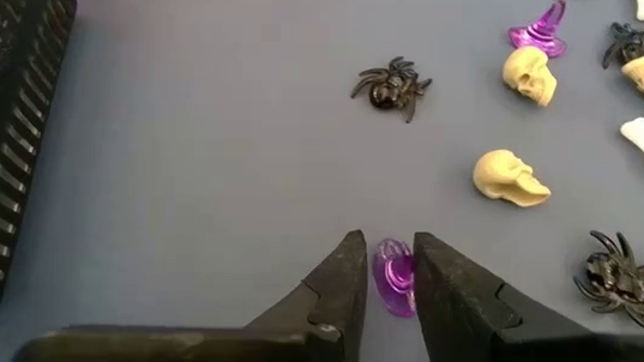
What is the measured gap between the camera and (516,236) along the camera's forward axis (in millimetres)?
126

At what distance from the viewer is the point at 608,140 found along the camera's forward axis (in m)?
0.14

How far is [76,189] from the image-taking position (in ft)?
0.45

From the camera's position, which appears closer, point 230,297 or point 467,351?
point 467,351

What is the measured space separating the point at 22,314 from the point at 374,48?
154 mm

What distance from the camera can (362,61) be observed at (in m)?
0.16

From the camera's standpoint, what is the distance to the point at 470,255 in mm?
123

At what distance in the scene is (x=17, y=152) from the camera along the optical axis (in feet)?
0.41

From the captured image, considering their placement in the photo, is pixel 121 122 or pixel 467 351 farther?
pixel 121 122

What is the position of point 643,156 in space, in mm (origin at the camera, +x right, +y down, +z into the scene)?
(120, -9, 137)

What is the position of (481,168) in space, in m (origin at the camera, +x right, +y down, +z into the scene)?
(0.053, -0.004, 0.127)

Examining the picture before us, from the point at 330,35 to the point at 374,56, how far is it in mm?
22

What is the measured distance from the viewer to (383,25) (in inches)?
6.64

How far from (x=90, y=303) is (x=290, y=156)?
0.08 meters

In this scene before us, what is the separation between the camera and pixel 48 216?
0.438 ft

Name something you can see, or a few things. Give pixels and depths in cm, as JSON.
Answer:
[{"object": "black spider", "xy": [392, 85], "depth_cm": 15.1}, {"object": "small purple trinket", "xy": [392, 279], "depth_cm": 12.0}, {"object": "skull", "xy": [509, 178], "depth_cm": 12.2}]

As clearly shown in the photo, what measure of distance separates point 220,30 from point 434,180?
11.1 centimetres

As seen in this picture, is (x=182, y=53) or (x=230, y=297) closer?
(x=230, y=297)
